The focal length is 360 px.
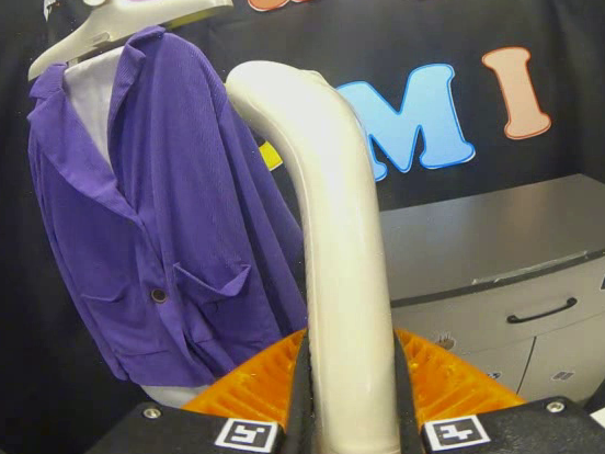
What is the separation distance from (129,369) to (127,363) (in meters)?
0.016

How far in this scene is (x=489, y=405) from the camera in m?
0.080

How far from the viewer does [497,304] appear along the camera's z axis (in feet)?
1.352

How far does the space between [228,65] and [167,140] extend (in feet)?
1.987

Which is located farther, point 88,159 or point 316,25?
point 316,25

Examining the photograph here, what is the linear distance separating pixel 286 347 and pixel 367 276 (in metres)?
0.044

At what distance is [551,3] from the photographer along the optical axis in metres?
0.681

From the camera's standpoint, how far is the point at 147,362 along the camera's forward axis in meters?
0.528

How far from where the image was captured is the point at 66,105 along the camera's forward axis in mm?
418

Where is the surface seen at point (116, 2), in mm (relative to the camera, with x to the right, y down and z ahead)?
(-308, -372, 393)

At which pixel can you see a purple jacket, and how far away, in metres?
(164, 229), 0.435 metres

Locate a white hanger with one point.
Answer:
[120, 18]

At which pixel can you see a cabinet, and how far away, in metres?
[524, 284], 0.395 metres

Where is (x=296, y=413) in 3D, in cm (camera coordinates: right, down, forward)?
(-0.4, 6.1, 8.8)

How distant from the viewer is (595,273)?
0.378 meters

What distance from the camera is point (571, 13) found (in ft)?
2.124

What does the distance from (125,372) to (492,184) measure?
3.326ft

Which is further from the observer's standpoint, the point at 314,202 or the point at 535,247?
the point at 535,247

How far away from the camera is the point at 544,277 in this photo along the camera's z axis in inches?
15.28

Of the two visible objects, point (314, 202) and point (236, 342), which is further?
point (236, 342)

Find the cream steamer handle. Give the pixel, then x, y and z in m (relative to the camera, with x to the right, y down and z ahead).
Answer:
[339,229], at (0.013, 0.001, 0.128)
